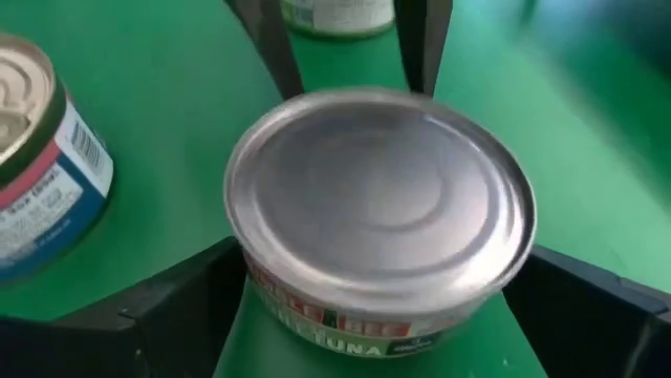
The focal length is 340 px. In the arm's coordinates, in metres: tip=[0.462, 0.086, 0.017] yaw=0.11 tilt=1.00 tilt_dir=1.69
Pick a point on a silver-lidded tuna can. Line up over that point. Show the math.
Silver-lidded tuna can: at (379, 215)
Spot straight below the gripper: (370, 247)
Offset right in the image ≈ 0.001 m
Offset up in the image ≈ -0.004 m
Image right, in the arm's axes = (cos(yaw), sin(yaw)) = (cos(0.11), sin(0.11)) = (0.994, 0.110)
Image up, in the arm's axes = (-sin(yaw), cos(yaw)) = (-0.110, 0.994)
Move = offset right · image right + offset up · image up = 0.001 · (0.994, 0.110) + (-0.004) · (-0.110, 0.994) = (0.001, -0.004) m
Target = tip + move = (0.462, 0.086) + (0.001, -0.004) = (0.463, 0.082) m
Length of the move = √(0.001² + (-0.004)²) = 0.004 m
Lined up to begin with (within 0.02 m)? 0.004 < 0.02, so yes
